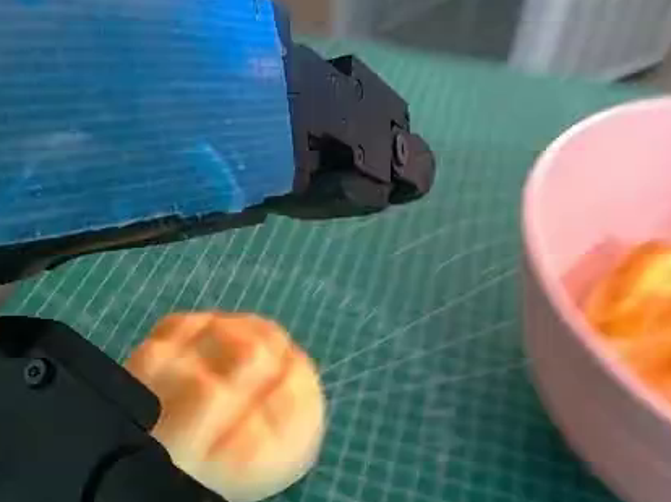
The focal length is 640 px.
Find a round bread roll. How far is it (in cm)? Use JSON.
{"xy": [240, 426], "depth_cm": 21.2}
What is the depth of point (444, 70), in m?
0.458
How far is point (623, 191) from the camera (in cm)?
26.4
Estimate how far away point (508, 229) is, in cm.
34.3
